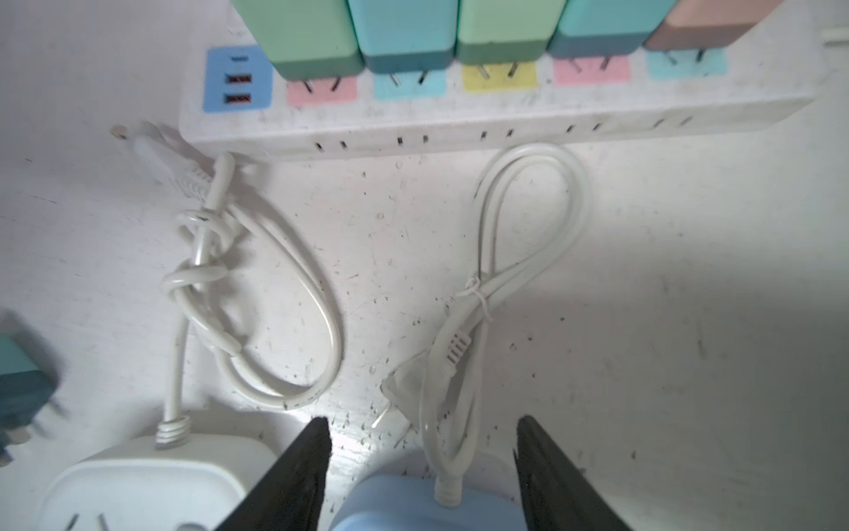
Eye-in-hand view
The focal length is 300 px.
**Estimate the blue socket block seen at (x=240, y=71)'s real width, not how big it looks in the image.**
approximately 35 mm

**How far away does the blue socket block seen at (x=240, y=71) sit from the point where this was shot?**
approximately 146 mm

